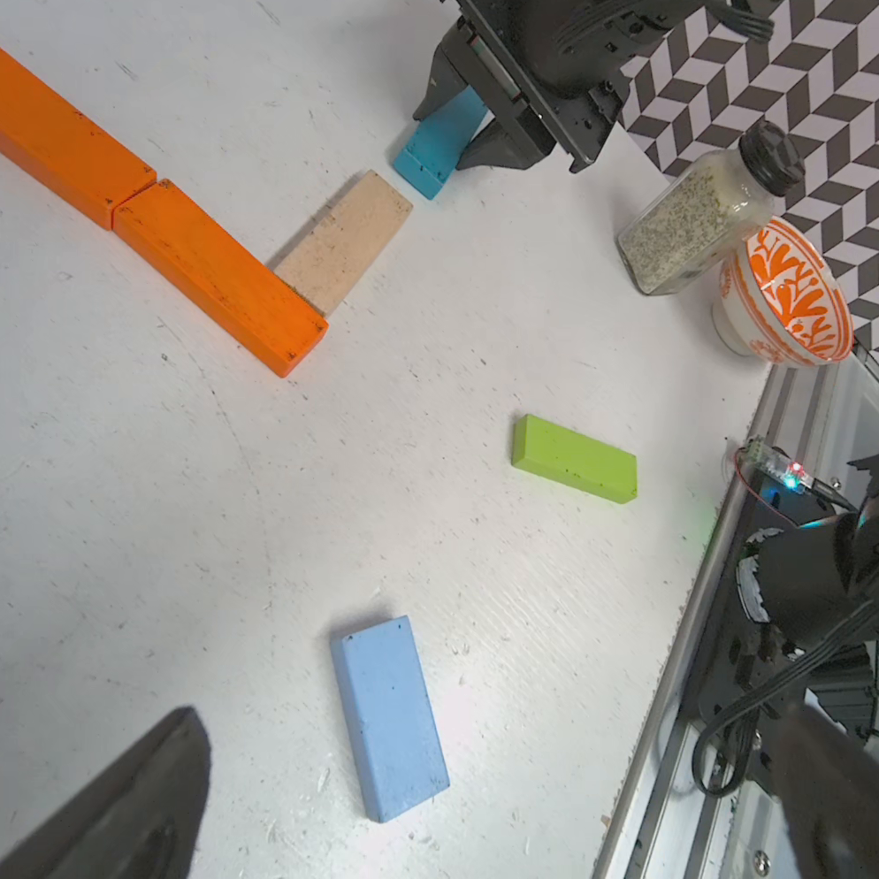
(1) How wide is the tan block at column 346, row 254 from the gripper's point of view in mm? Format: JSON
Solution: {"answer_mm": 31}
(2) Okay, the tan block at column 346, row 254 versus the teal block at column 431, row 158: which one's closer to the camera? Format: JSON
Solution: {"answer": "tan block"}
